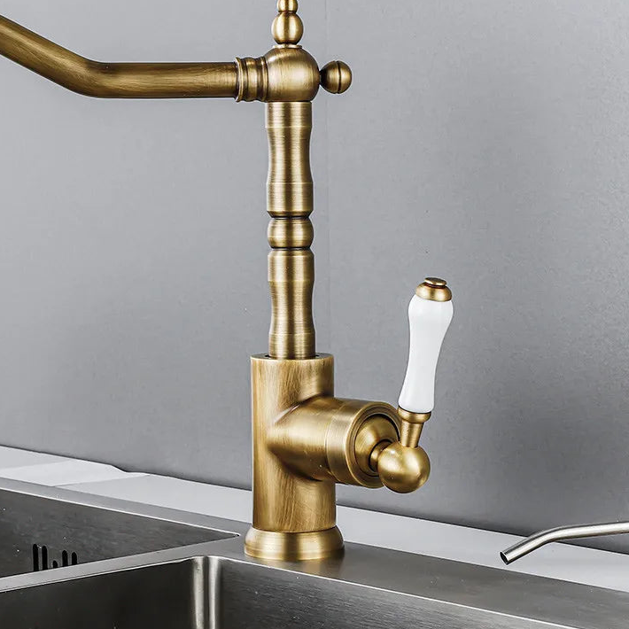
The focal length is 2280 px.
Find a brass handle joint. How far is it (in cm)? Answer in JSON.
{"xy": [334, 438], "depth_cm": 112.9}
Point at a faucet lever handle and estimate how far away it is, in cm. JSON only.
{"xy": [417, 386], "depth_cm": 111.2}
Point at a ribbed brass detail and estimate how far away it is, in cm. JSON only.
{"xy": [292, 229], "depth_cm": 116.8}
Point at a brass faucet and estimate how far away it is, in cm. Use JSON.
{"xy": [290, 362], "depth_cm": 116.2}
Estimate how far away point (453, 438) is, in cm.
127.1
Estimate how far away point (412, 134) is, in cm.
128.3
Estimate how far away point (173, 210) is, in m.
1.44
